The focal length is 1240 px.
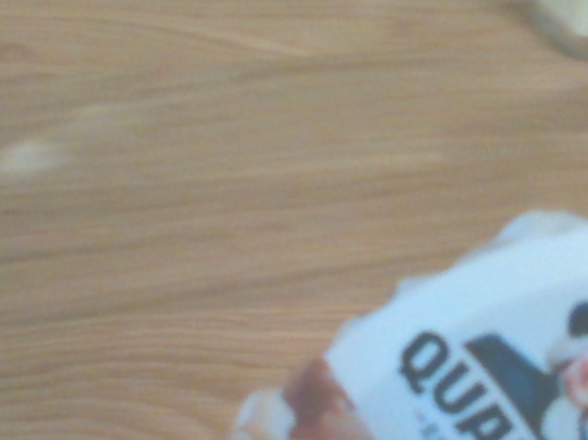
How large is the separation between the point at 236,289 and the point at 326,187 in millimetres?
48

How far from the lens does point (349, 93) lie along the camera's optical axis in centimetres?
43.9

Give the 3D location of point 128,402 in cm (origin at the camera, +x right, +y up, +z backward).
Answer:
(-5.0, -5.5, -38.2)

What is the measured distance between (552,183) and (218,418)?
5.33 inches

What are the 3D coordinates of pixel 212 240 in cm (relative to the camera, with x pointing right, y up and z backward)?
(-2.7, -0.7, -41.0)

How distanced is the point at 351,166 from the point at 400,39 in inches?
2.32

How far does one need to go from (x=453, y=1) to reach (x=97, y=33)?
0.134 metres

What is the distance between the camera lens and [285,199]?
41.7 centimetres

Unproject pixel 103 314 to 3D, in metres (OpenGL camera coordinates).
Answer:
(-0.060, -0.030, -0.398)

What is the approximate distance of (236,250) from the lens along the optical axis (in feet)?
1.338

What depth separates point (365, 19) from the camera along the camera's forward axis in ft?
1.499

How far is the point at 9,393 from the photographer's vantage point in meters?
0.385

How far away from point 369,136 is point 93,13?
4.70 inches

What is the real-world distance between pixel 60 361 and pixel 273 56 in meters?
0.136

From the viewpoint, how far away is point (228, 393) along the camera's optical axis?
381 millimetres

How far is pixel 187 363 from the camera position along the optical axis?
38.7cm

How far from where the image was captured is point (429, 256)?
40.2cm

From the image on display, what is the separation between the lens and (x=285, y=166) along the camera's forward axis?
1.391ft
